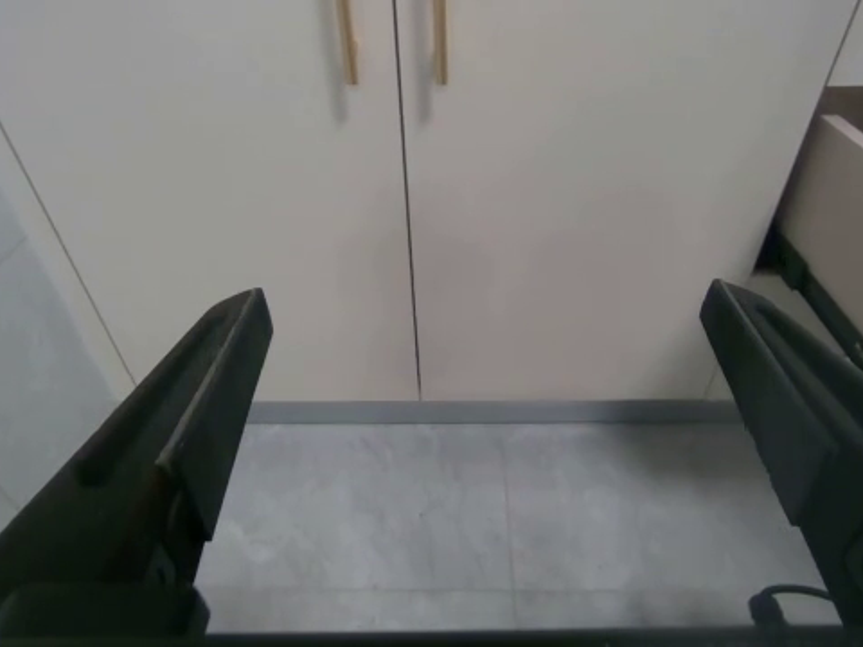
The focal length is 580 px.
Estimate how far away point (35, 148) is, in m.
0.59
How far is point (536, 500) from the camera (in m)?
0.87
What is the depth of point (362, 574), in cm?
79.1
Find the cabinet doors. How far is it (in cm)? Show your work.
Position in the image: (416, 159)
Edges: (409, 199), (775, 199)
Apparent size = 775 − 409 = 366 px
True size ≈ 41.0 cm
Distance from the camera = focal length × true size / apparent size = 580 × 41.0 / 366 = 65.0 cm
